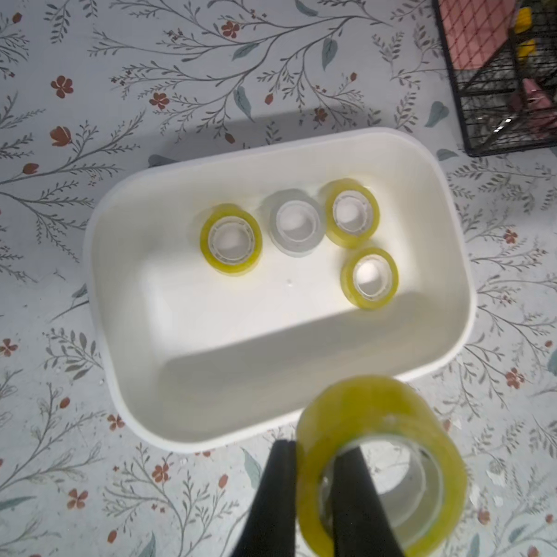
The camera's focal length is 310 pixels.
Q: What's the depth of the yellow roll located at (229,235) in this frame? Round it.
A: 10 in
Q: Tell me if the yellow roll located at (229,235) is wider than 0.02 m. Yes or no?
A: Yes
